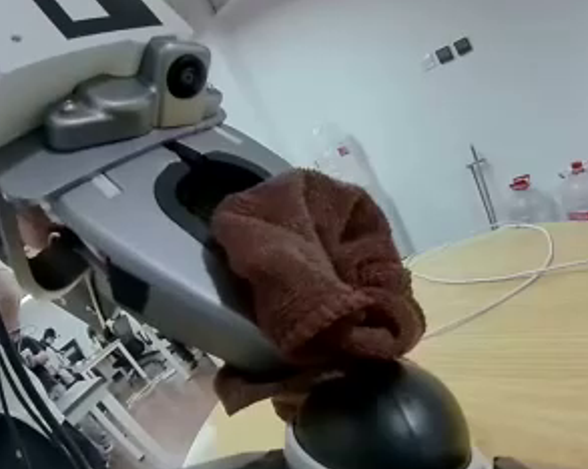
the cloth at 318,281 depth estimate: 0.07m.
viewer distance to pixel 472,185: 1.52m.
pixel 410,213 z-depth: 1.78m.
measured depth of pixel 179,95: 0.12m.
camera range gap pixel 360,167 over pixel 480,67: 0.43m.
